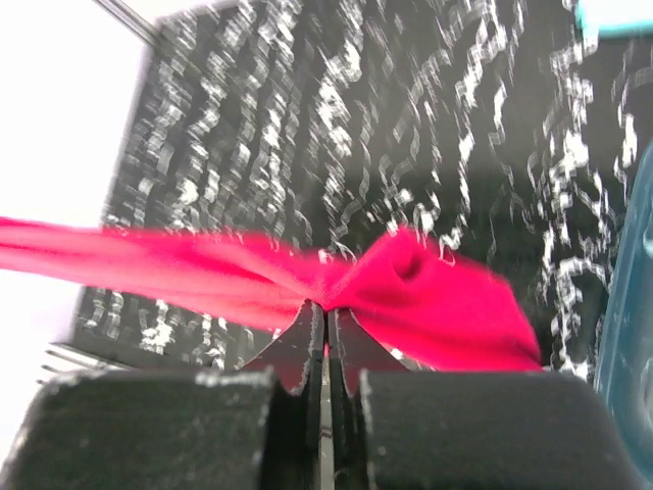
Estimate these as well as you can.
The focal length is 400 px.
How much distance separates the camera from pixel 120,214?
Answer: Looks like 0.795 meters.
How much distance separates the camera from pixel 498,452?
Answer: Looks like 0.030 meters.
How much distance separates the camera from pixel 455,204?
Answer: Looks like 0.511 meters.
